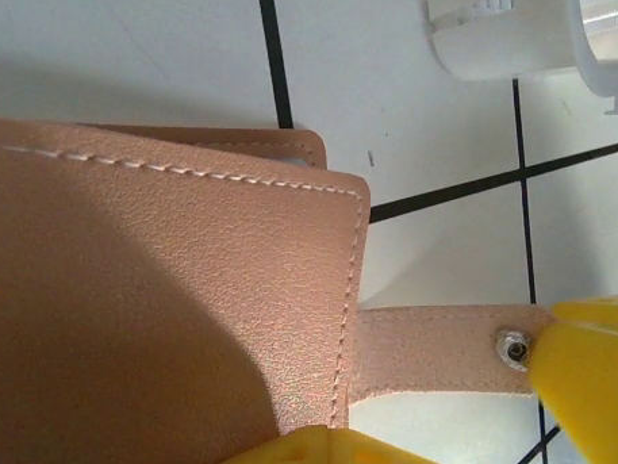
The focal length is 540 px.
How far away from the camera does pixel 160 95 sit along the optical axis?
0.09 meters

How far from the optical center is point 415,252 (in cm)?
14.1

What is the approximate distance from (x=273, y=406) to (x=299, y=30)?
0.08 m

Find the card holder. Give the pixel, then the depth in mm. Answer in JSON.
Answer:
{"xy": [114, 340], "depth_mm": 68}

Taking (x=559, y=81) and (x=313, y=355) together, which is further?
(x=559, y=81)

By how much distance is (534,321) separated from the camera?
0.387ft

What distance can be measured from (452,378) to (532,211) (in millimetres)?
95

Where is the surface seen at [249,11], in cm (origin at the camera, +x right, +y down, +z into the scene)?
(-1.2, -4.3, 10.7)

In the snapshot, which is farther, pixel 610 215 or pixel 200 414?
pixel 610 215

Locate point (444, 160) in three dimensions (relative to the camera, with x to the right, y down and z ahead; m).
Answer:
(0.038, -0.020, 0.150)

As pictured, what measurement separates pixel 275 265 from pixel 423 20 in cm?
9.1

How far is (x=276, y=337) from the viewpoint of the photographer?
85 mm

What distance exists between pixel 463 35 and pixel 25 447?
128 millimetres

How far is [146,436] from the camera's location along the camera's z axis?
0.07m

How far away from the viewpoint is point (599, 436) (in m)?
0.10

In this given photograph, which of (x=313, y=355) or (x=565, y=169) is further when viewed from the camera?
(x=565, y=169)

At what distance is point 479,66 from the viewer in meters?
0.14

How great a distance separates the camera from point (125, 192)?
0.07m
